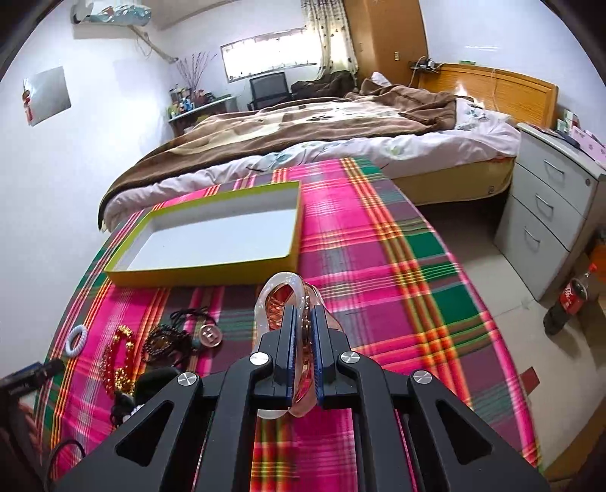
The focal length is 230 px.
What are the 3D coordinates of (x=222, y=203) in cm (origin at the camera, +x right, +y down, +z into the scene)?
(-11.8, -7.7, 33.2)

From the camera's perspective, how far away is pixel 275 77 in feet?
6.928

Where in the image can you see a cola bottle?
[568, 302]

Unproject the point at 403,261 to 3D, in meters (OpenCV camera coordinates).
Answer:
(0.101, 0.007, 0.215)

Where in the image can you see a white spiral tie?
(75, 336)

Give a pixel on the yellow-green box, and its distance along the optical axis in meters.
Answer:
(212, 270), 0.211 meters

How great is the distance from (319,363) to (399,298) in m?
0.136

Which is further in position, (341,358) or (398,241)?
(398,241)

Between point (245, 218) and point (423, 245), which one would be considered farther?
point (245, 218)

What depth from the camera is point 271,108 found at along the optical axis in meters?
1.621

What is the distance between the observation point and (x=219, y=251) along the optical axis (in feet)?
0.897

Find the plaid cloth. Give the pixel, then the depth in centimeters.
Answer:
(378, 272), 21.1 centimeters

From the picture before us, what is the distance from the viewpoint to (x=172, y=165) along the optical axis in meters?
0.799

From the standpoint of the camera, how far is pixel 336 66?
2.039 m

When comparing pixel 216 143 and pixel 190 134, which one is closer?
pixel 216 143

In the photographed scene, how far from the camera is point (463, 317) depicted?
0.156 metres

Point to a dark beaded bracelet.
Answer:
(164, 340)

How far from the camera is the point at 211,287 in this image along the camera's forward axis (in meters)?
0.234

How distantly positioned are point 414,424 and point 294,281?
10.7cm

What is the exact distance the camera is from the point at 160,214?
1.149 feet

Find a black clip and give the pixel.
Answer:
(155,382)

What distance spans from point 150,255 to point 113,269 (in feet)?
0.215

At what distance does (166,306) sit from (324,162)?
0.370m
